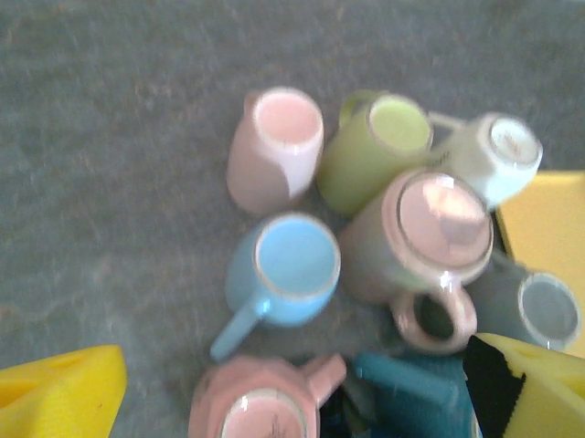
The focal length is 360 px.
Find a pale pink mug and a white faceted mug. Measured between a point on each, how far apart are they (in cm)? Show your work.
Pale pink mug: pixel (272, 151), depth ~ 25.8 cm
White faceted mug: pixel (494, 155), depth ~ 28.2 cm
Gap across the image ~ 17.4 cm
Depth gap = 28.2 - 25.8 = 2.4 cm
Straight-line distance = sqrt(gap across the image**2 + depth gap**2) = sqrt(17.4**2 + 2.4**2) = 17.6 cm
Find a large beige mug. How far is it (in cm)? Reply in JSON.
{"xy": [425, 233], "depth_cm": 23.8}
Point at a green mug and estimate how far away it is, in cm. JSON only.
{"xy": [370, 151], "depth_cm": 28.1}
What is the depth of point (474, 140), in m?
0.29
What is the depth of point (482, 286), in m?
0.28
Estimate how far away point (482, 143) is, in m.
0.29
